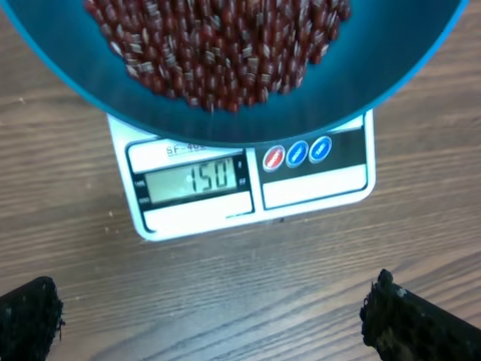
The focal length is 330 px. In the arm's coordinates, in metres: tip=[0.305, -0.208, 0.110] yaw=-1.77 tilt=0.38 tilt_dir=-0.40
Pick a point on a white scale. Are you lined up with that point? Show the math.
White scale: at (201, 189)
Going straight down, the gripper lands at: (204, 221)
Offset right in the image ≈ -0.001 m
Offset up in the image ≈ 0.020 m
Image right, in the arm's axes = (cos(yaw), sin(yaw)) = (cos(-1.77), sin(-1.77)) = (-0.198, -0.980)
Image up, in the arm's axes = (-sin(yaw), cos(yaw)) = (0.980, -0.198)
Move = offset right · image right + offset up · image up = -0.001 · (-0.198, -0.980) + 0.020 · (0.980, -0.198) = (0.020, -0.003) m
New position = tip + move = (0.305, -0.208) + (0.020, -0.003) = (0.325, -0.211) m
Distance to move = √(0.020² + (-0.003)²) = 0.02022 m
Lined up (within 0.02 m)? 0.02022 ≥ 0.02, so no
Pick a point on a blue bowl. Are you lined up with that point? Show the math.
Blue bowl: at (395, 30)
Going straight down, the gripper lands at: (204, 221)
Offset right in the image ≈ 0.073 m
Offset up in the image ≈ 0.091 m
Image right, in the arm's axes = (cos(yaw), sin(yaw)) = (cos(-1.77), sin(-1.77)) = (-0.198, -0.980)
Image up, in the arm's axes = (-sin(yaw), cos(yaw)) = (0.980, -0.198)
Move = offset right · image right + offset up · image up = 0.073 · (-0.198, -0.980) + 0.091 · (0.980, -0.198) = (0.075, -0.090) m
New position = tip + move = (0.305, -0.208) + (0.075, -0.090) = (0.380, -0.298) m
Distance to move = √(0.075² + (-0.090)²) = 0.117 m
Lined up (within 0.02 m)? 0.117 ≥ 0.02, so no
